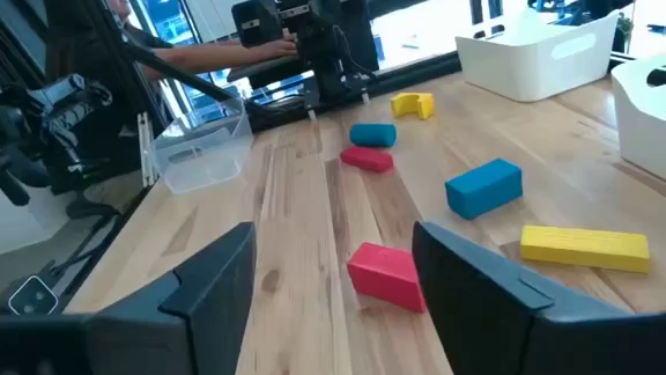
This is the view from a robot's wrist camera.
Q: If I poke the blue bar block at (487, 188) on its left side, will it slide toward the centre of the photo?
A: No
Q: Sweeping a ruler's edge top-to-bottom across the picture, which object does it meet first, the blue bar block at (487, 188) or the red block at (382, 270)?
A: The blue bar block
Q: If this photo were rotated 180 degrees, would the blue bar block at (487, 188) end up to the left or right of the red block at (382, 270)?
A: Left
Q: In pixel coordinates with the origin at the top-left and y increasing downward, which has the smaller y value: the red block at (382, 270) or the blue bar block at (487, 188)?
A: The blue bar block
